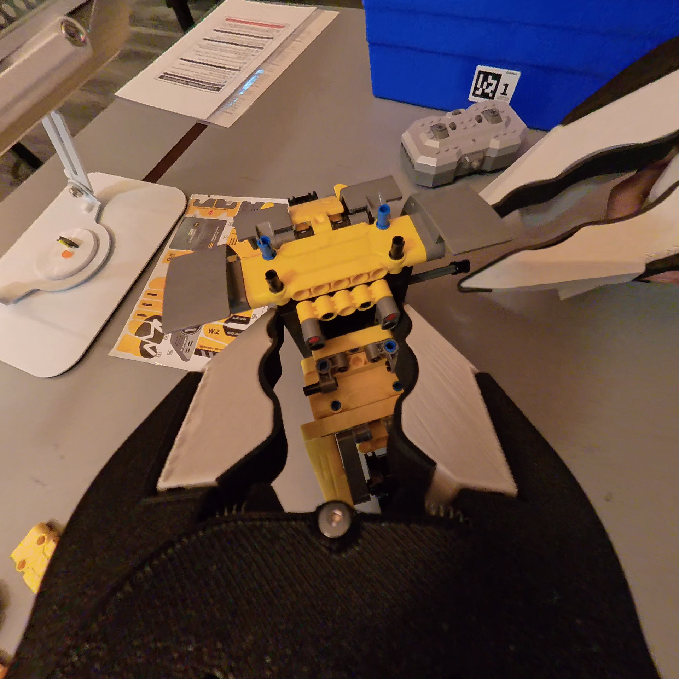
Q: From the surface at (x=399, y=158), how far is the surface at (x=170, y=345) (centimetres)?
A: 29.2 cm
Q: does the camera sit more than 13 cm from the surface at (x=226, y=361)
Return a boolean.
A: false
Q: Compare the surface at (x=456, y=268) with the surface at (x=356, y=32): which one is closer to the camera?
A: the surface at (x=456, y=268)
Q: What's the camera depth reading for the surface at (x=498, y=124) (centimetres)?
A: 25.0 cm
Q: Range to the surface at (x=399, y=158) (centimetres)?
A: 30.1 cm
